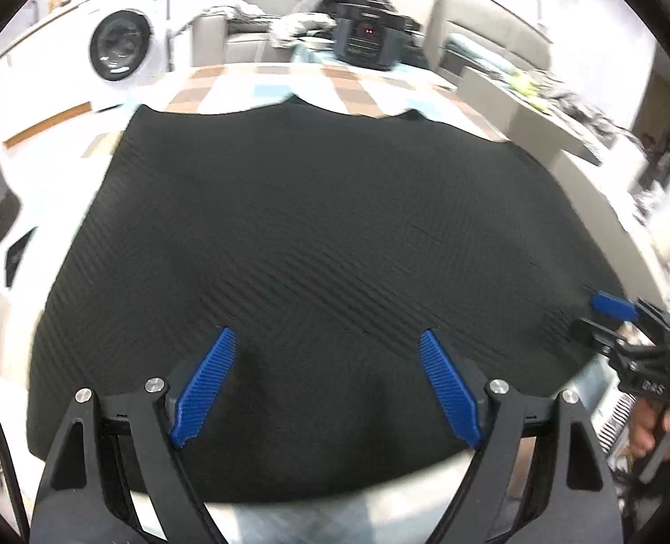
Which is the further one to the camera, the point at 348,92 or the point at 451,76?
the point at 451,76

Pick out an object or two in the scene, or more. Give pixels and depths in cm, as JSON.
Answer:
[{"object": "checked bench", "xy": [334, 85], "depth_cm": 47.6}]

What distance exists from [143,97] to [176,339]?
1.798ft

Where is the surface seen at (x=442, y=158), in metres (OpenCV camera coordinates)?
(0.140, -0.144, 0.316)

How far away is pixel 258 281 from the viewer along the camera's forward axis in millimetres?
182

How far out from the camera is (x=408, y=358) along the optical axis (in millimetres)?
171

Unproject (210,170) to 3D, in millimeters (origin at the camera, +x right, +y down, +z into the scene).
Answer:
(-120, -97, 234)

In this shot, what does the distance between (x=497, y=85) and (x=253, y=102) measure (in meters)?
0.944

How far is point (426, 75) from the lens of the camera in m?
1.060

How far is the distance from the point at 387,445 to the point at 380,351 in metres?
0.062

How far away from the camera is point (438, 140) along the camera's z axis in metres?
0.344

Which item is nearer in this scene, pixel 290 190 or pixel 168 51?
pixel 290 190

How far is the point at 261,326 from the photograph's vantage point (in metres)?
0.166

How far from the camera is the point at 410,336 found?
18.0 centimetres

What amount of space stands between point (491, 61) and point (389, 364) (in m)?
3.409

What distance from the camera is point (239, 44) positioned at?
1.257 m

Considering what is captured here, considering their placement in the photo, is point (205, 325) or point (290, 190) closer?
point (205, 325)

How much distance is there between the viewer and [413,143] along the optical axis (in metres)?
0.327
